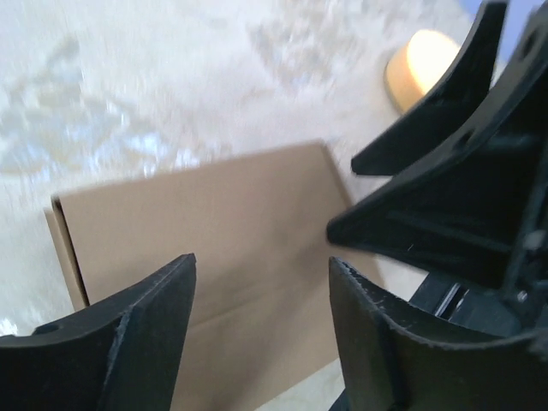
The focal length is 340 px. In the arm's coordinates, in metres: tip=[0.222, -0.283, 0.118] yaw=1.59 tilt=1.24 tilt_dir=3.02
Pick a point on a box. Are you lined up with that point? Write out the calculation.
Box: at (252, 214)
Where the gripper would land if lowered vertically: (232, 279)
Gap right in the image ≈ 0.011 m
Gap up in the image ≈ 0.041 m
Image right, in the arm's axes = (cos(yaw), sin(yaw)) = (cos(1.59), sin(1.59)) = (-0.019, 1.000)
Image up, in the arm's axes = (-sin(yaw), cos(yaw)) = (-1.000, -0.019)
Move = gap right * image right + gap up * image up = 0.011 * (-0.019, 1.000) + 0.041 * (-1.000, -0.019) = (-0.041, 0.010) m
New position = tip + move = (0.222, -0.283) + (-0.041, 0.010) = (0.181, -0.273) m
Distance to move = sqrt((-0.041)^2 + 0.010^2) = 0.042 m
Lined up (within 0.02 m)? 0.042 >= 0.02, so no
